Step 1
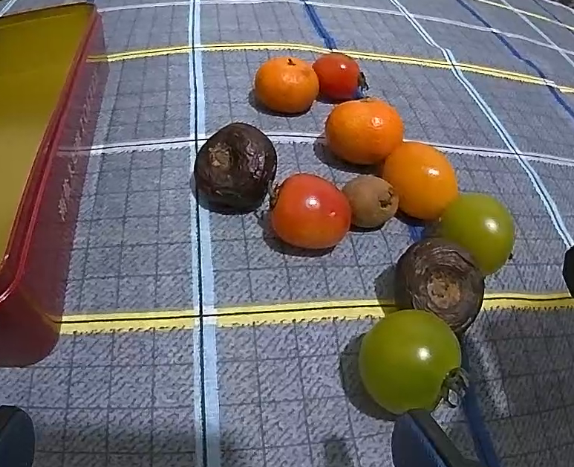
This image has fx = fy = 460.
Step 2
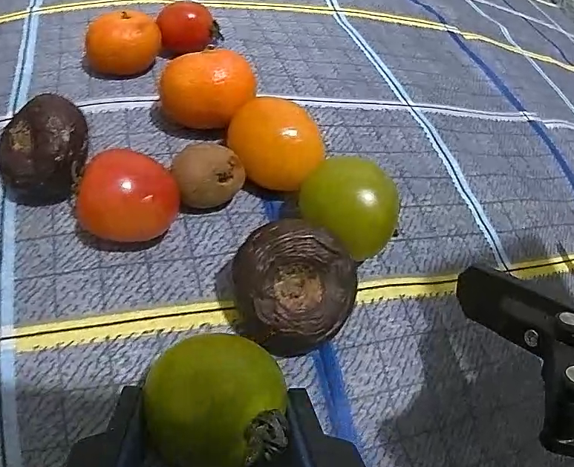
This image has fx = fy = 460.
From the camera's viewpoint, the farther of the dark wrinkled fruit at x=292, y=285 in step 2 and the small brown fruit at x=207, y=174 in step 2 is the small brown fruit.
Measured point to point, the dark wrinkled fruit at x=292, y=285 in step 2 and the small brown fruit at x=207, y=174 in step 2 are 50 mm apart.
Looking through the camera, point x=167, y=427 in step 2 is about 98 mm away.
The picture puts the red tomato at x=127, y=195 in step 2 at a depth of 137 mm.
